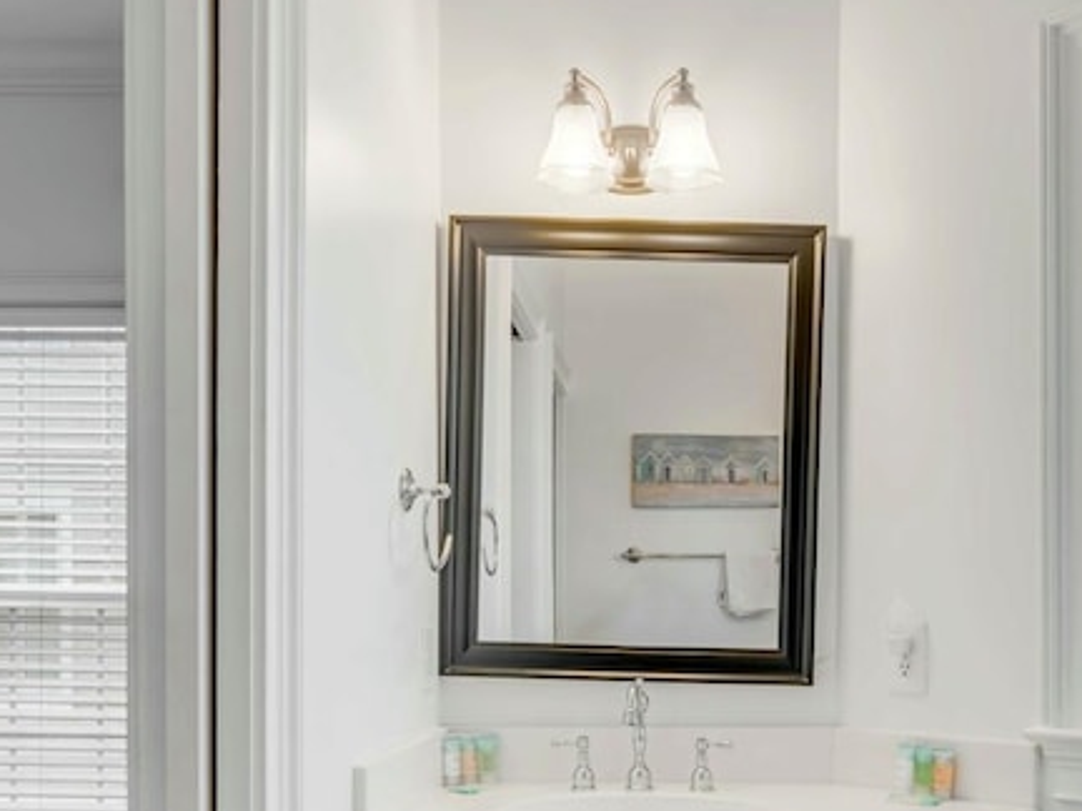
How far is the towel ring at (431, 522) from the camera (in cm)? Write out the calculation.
Edges: (429, 481), (433, 574)
Actual size ≈ 14.8 cm
Apparent size = √((433 - 429)² + (574 - 481)²) = 93 px
Focal length ≈ 1390 px
Depth = focal length · actual size / apparent size = 1390 · 14.8 / 93 = 221.2 cm
